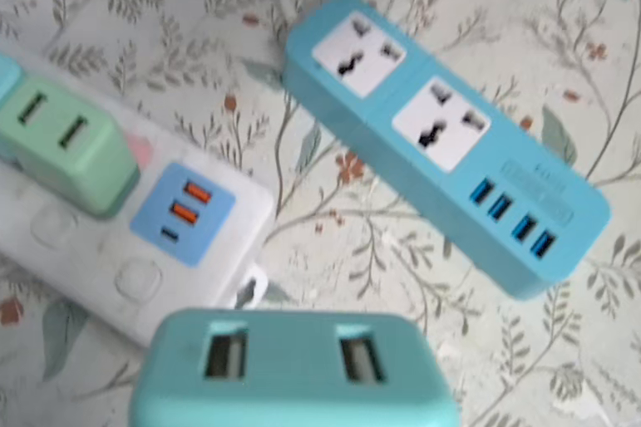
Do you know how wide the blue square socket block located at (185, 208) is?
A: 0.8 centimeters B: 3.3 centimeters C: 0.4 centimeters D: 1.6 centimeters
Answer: B
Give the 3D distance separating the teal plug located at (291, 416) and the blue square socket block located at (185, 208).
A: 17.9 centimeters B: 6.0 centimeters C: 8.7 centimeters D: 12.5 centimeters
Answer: A
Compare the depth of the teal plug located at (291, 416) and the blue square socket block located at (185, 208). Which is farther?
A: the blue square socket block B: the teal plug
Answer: A
